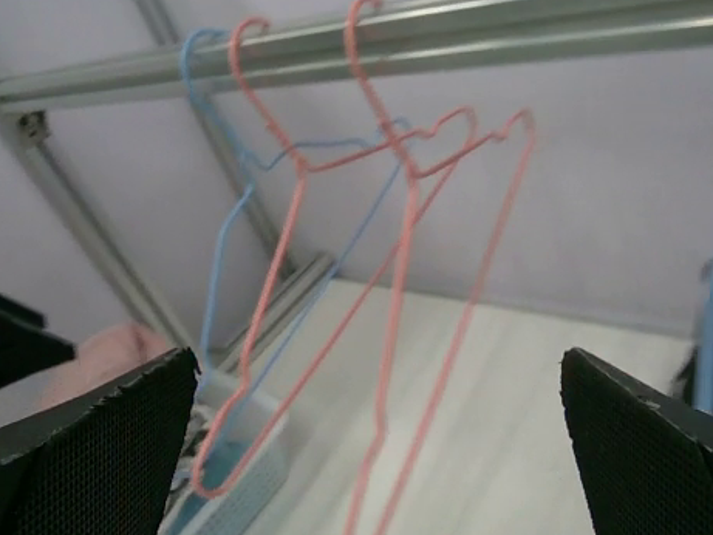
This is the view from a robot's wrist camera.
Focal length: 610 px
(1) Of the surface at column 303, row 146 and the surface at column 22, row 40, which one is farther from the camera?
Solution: The surface at column 303, row 146.
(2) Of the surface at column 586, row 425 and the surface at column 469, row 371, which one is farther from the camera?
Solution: The surface at column 469, row 371.
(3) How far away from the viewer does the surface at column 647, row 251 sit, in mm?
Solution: 685 millimetres.
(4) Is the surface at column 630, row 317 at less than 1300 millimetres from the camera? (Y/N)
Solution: Y.
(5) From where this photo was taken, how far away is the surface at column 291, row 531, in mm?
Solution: 685 millimetres.
